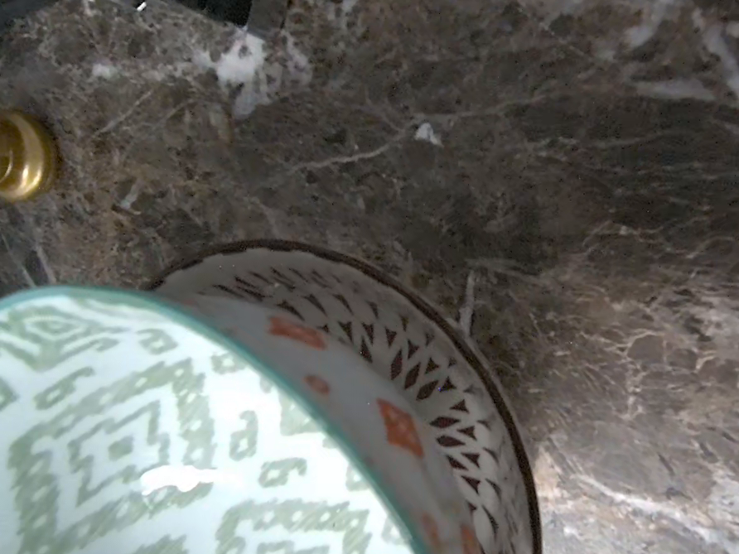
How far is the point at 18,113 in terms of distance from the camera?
225 millimetres

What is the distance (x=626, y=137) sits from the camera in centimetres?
14.3

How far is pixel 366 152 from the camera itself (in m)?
0.18

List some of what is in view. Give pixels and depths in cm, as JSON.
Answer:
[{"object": "pale green-patterned bowl", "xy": [162, 527], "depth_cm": 14.3}]

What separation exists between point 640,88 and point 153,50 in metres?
0.16

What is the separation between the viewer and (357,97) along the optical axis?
0.17m

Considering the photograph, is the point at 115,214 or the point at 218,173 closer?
the point at 218,173

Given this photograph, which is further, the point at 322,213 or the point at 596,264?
the point at 322,213

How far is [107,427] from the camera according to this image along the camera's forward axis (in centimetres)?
13.4

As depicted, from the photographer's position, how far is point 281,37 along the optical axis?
0.18 metres

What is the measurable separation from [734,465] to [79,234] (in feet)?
0.76

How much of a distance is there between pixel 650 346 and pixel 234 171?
141 millimetres

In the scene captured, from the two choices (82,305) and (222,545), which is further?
(222,545)

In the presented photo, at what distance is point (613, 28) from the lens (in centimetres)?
14.2

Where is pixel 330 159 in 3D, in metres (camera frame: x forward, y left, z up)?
(0.181, 0.011, 0.034)

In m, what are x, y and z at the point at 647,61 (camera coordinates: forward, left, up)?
(0.139, -0.074, 0.053)

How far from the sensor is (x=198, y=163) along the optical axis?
0.20m

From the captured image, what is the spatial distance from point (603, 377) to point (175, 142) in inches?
6.19
